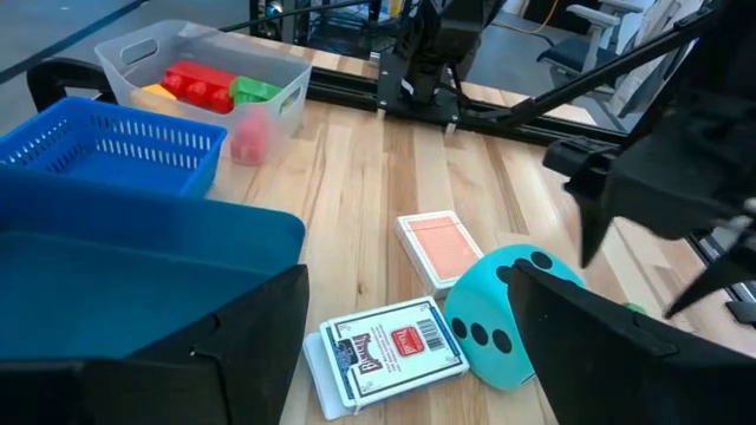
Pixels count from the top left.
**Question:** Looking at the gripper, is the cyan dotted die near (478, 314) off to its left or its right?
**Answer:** right

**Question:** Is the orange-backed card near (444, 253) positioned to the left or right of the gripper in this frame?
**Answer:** right

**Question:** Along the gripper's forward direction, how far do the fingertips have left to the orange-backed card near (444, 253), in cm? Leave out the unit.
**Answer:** 23.3

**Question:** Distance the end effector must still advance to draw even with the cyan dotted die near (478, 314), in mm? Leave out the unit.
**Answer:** 136

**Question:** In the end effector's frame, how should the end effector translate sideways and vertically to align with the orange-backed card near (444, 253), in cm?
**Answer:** right: 5.0; down: 10.2

